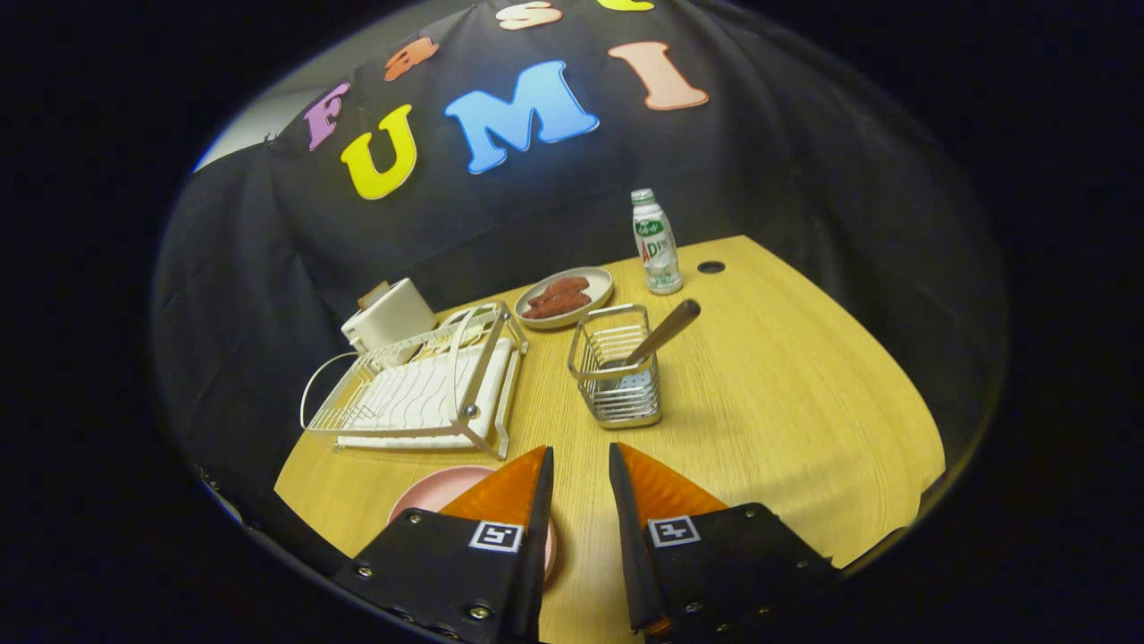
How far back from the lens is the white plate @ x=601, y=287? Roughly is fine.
23 in.
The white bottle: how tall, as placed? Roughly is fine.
8 in.
